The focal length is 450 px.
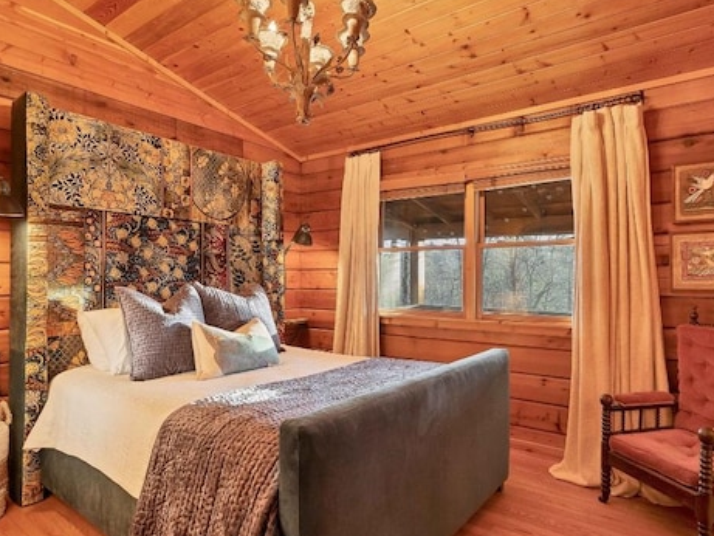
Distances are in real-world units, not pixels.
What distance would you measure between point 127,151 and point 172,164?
31 centimetres

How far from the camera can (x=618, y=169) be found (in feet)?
8.71

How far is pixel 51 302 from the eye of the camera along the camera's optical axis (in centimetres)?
263

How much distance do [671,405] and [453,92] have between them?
234cm

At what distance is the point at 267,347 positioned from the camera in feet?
8.61

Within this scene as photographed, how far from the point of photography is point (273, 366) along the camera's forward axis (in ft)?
8.70

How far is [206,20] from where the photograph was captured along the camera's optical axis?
273 cm

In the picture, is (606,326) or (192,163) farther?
(192,163)

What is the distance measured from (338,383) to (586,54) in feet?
7.48

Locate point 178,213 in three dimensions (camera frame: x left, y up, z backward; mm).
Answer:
(1249, 387, -3278)

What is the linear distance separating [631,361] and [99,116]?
3.65 metres

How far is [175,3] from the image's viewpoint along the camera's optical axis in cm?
263

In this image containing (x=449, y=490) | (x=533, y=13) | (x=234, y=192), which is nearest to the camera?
(x=449, y=490)

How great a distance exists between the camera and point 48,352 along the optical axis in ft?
8.42

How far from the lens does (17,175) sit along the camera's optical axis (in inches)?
101

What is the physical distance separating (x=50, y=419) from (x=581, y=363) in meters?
2.98

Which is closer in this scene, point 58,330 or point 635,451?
point 635,451

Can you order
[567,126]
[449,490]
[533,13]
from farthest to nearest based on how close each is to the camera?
[567,126] > [533,13] > [449,490]

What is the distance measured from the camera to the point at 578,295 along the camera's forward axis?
9.10 ft

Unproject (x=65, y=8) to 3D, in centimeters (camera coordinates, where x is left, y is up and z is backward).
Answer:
(174, 156, -283)

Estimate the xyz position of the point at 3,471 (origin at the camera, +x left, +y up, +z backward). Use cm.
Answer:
(176, -102, -236)

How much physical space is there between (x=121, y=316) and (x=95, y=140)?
110 centimetres

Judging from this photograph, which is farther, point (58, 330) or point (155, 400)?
point (58, 330)
